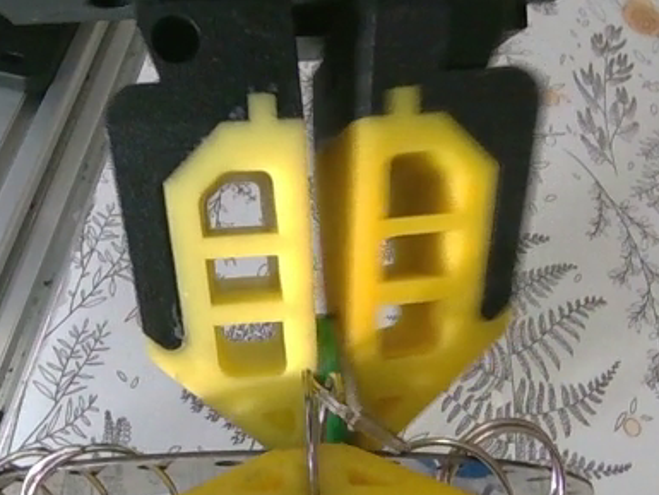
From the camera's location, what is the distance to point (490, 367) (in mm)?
282

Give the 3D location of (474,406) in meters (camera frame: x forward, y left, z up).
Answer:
(0.274, -0.058, -0.064)

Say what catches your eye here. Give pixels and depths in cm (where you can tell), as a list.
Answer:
- green key (331, 365): 11.1 cm
- small split ring (314, 425)

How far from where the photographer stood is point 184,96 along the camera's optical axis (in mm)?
87

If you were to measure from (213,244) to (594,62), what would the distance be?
351mm

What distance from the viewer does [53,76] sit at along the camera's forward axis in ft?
1.02

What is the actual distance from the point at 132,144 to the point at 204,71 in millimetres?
14

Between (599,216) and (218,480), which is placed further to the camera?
(599,216)

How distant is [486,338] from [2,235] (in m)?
0.23

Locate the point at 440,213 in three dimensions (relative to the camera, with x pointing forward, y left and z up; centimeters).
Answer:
(9.9, -1.6, 0.5)

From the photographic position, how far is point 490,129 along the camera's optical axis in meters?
0.10

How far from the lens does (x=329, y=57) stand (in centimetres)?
11.0

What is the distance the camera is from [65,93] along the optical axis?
312 millimetres

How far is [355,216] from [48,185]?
0.24m

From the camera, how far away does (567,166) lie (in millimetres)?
342

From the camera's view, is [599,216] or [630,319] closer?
[630,319]

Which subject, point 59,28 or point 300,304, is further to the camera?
point 59,28

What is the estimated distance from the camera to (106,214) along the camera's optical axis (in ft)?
0.93
